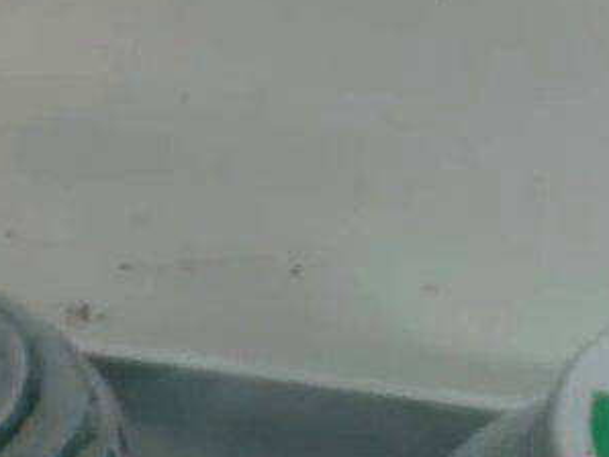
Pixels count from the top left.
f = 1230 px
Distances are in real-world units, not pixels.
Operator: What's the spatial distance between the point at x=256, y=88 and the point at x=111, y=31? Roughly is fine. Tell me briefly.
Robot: Around 5 centimeters.
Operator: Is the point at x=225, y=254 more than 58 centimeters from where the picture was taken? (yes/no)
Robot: no
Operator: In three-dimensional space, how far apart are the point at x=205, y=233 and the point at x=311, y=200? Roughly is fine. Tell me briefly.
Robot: 3 centimeters
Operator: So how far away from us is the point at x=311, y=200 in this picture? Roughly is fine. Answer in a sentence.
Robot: I'd say 37 centimeters.
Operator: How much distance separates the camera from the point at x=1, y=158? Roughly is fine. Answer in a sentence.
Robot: The point at x=1, y=158 sits about 38 centimeters away.
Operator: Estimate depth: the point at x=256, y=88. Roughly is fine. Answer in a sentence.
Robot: It's about 40 centimeters away.
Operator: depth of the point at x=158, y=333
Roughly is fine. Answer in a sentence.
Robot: Its depth is about 35 centimeters.
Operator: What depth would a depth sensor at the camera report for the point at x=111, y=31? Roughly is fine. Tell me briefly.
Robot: Maybe 41 centimeters.
